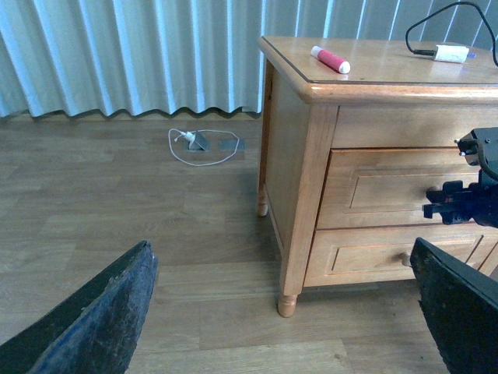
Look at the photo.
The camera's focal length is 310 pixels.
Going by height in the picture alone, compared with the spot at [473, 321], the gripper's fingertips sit higher.
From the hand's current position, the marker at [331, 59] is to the right.
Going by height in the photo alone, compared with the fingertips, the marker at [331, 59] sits higher.
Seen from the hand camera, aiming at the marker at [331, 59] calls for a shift up.
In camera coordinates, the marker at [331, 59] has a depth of 44.5 cm.
